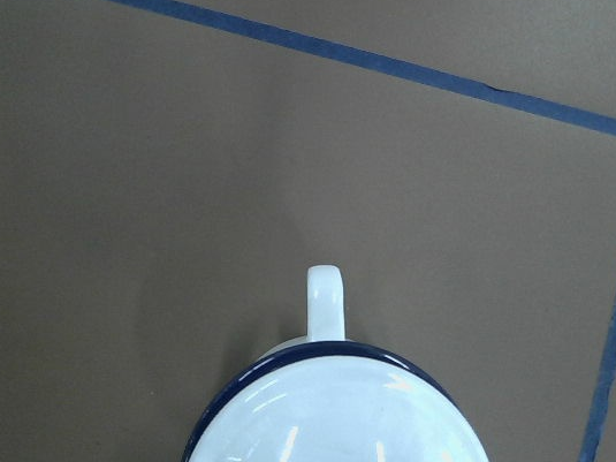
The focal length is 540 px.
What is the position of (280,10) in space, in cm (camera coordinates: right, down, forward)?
(-1.5, -12.2, 30.0)

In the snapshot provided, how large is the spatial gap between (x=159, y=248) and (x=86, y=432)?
10.1 cm

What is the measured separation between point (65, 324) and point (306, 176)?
0.488 feet

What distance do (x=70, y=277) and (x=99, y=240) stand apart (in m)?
0.02

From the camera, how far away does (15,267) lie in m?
0.28

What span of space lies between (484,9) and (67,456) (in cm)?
32.9

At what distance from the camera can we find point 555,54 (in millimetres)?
302

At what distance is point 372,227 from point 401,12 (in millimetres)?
122

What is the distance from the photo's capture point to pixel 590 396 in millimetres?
285

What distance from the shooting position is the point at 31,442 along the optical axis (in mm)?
273

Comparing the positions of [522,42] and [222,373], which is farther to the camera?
[522,42]

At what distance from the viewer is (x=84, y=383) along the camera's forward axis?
277 mm

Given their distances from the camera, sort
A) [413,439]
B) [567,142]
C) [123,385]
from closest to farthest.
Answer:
[413,439]
[123,385]
[567,142]

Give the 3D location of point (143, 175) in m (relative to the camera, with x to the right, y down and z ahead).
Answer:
(-0.088, -0.030, 0.289)

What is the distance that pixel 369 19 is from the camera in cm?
30.1

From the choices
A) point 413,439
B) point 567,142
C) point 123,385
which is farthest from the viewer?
point 567,142

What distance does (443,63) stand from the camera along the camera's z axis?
300mm

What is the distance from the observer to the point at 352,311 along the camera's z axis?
285 mm

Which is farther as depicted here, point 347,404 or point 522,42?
point 522,42

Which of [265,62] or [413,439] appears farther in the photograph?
[265,62]

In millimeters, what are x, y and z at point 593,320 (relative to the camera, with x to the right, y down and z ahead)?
(156, 49, 289)

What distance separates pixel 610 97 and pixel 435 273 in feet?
0.47

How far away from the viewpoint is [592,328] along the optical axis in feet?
0.95
